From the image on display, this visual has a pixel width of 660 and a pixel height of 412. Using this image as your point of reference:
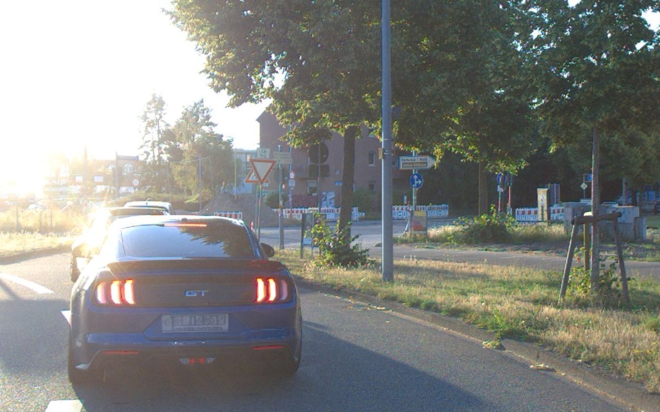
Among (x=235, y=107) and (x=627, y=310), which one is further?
(x=235, y=107)

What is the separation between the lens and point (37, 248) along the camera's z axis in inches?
1093

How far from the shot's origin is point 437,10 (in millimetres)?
19443

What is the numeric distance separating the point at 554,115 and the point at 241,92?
37.3 feet

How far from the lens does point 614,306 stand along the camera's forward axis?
1125 centimetres

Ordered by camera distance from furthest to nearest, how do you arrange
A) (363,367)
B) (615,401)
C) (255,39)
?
(255,39)
(363,367)
(615,401)

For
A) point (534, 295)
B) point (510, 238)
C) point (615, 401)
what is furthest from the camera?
point (510, 238)

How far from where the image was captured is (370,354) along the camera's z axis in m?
8.73

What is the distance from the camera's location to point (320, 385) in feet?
22.2

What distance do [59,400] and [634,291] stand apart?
8155 mm

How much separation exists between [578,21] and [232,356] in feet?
25.3

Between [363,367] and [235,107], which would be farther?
[235,107]

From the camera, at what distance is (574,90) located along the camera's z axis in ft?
38.6

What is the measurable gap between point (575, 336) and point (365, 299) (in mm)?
5418

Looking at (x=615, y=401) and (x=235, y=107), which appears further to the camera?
(x=235, y=107)

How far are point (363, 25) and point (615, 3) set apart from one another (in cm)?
943

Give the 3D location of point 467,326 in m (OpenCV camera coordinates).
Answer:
(1.66, 1.38, 10.44)

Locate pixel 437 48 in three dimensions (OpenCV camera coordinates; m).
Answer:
(2.49, -3.47, 20.03)

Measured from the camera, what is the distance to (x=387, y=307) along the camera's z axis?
1308cm

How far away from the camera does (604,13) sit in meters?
11.2

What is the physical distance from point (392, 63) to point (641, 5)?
7.22 meters

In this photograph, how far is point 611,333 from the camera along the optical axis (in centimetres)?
902

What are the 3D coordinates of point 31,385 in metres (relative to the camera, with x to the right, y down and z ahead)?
(-2.44, 1.40, 7.33)
